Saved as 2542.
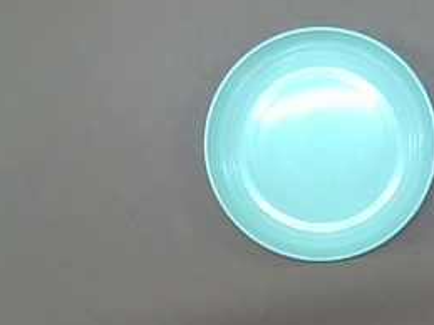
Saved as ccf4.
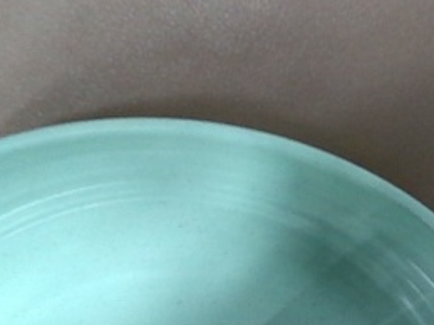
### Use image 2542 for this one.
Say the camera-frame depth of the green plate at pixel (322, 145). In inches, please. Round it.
22 inches

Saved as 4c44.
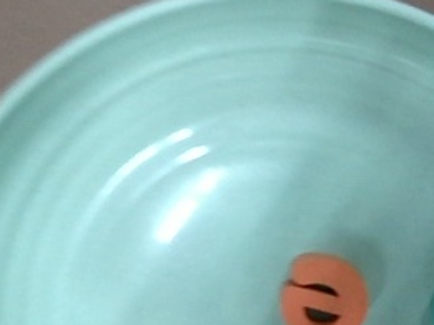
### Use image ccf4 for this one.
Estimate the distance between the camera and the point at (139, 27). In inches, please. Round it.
6 inches

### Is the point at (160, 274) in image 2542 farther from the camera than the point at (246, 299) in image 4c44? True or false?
true

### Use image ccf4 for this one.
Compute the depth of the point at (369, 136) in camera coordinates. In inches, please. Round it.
6 inches

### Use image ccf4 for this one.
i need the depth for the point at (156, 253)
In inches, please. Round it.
6 inches

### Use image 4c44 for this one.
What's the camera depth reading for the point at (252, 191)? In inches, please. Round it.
7 inches

